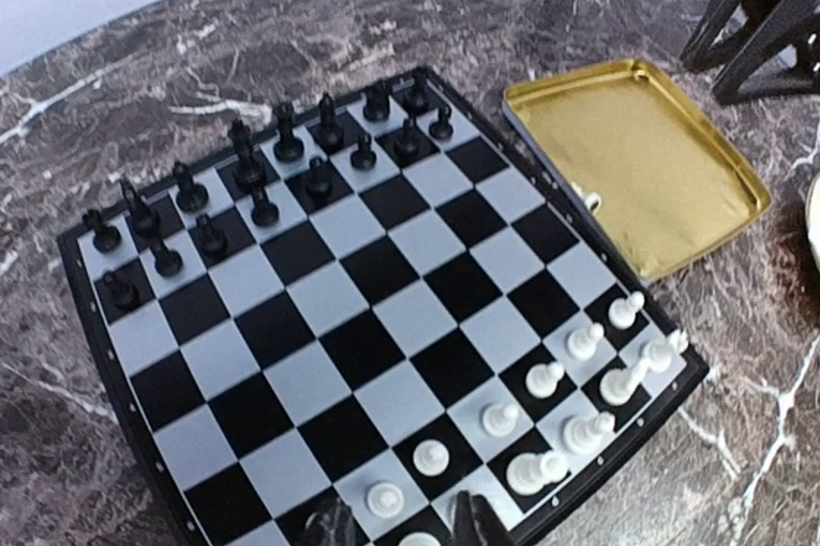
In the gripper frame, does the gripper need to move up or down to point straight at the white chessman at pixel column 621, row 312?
down
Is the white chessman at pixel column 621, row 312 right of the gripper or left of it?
right
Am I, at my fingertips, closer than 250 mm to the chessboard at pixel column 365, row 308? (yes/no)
yes
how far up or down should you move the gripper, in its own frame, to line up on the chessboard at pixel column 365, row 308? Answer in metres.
0.041 down
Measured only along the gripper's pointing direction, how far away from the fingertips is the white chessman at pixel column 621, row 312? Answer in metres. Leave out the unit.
0.156
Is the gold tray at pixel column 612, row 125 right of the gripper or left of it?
right
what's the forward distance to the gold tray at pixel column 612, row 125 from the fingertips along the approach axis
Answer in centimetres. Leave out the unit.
30.3
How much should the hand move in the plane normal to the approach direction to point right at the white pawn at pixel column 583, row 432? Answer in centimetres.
8.6 right, 7.6 down
